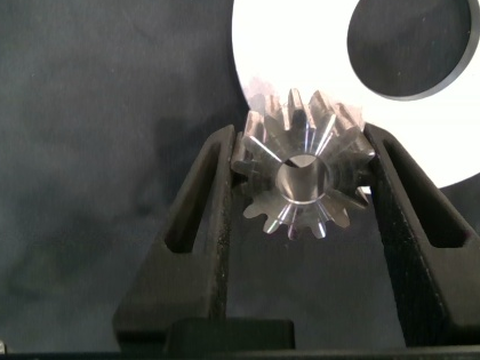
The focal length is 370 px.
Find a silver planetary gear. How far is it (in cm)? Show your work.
Pixel: (303, 182)
Edge pixels: (234, 156), (363, 172)
Size in pixels = √((363 - 234)² + (172 - 156)²) = 130 px
True size ≈ 3.7 cm
Distance from the camera = focal length · true size / size in pixels = 370 · 3.7 / 130 = 10.5 cm
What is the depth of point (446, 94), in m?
0.148
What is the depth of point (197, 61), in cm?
15.1
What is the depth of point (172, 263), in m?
0.073
